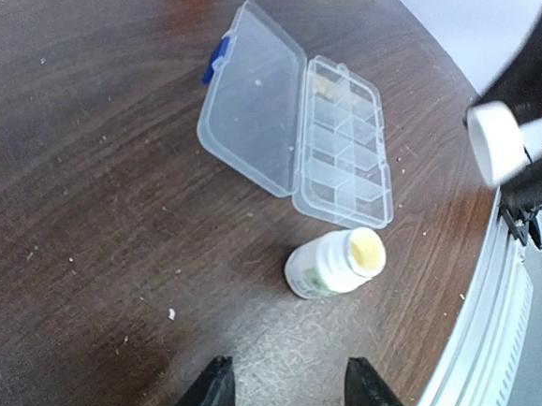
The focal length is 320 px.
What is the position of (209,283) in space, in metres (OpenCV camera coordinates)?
(-0.029, 0.038, 0.143)

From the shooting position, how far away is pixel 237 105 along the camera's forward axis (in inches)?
6.01

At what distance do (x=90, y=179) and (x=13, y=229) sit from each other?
0.147ft

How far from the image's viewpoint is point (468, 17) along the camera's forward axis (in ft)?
1.438

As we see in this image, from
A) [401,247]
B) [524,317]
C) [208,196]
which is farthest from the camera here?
[524,317]

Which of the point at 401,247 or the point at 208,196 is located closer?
the point at 208,196

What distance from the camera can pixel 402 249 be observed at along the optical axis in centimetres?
21.1

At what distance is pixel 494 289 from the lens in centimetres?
25.4

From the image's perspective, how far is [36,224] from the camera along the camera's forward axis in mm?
116

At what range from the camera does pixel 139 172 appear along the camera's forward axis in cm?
14.8

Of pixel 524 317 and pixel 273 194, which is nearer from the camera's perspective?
pixel 273 194

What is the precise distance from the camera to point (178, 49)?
0.189 metres

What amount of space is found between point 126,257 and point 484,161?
0.144m

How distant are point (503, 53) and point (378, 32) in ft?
1.014

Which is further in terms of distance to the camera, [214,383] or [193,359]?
[193,359]

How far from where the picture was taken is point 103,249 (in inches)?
5.00

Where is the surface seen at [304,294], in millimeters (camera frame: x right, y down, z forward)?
(17, 46, 154)

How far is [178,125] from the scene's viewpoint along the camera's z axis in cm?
16.8

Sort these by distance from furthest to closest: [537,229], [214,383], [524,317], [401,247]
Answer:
1. [537,229]
2. [524,317]
3. [401,247]
4. [214,383]

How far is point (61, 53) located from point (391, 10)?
0.468m

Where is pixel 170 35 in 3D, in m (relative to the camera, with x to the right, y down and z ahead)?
(-0.070, -0.116, 0.191)

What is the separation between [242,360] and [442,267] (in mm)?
178

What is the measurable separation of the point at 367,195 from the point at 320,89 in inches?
3.32
